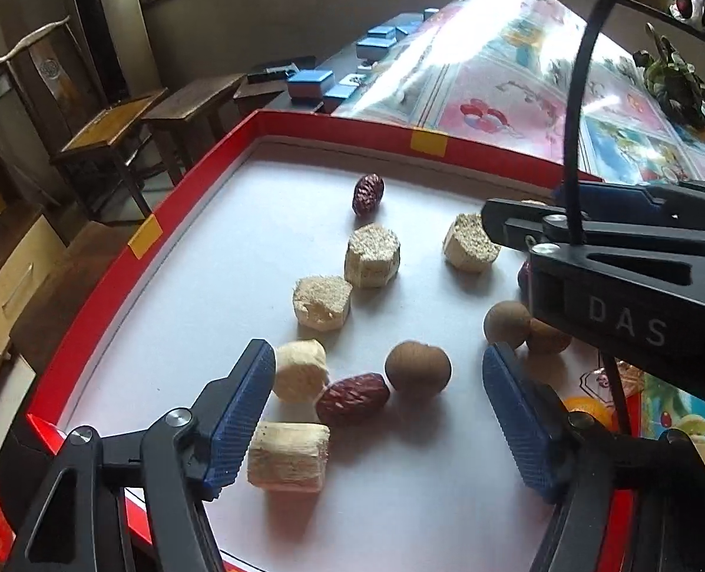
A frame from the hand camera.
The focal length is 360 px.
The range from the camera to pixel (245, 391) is 9.4 centimetres.
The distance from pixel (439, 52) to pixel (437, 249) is 25.0 centimetres.
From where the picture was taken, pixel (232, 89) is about 111.3 centimetres away.
